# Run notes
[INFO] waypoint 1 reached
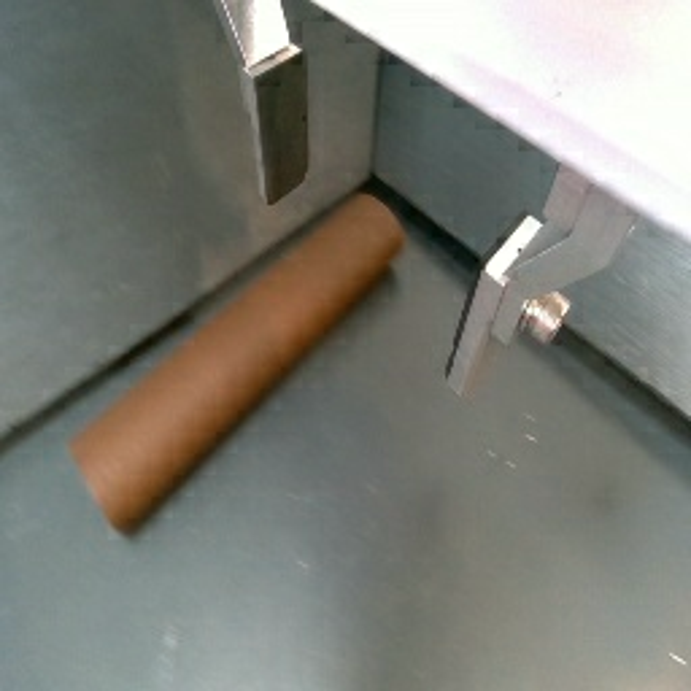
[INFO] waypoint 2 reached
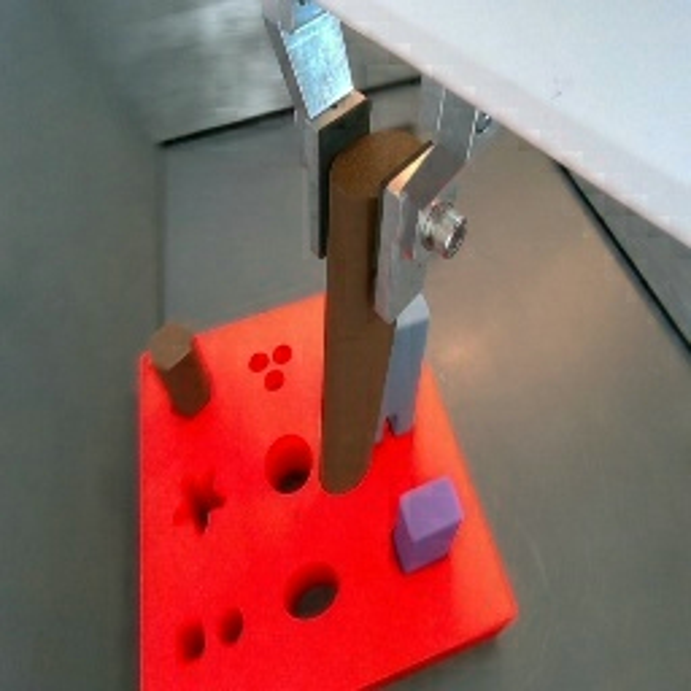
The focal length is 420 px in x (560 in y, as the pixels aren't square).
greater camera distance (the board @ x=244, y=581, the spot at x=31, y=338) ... The spot at x=31, y=338.
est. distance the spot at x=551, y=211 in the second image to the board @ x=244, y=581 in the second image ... 44.5cm.
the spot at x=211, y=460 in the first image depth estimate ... 16.2cm.
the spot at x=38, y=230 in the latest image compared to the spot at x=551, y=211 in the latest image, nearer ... The spot at x=38, y=230 in the latest image.
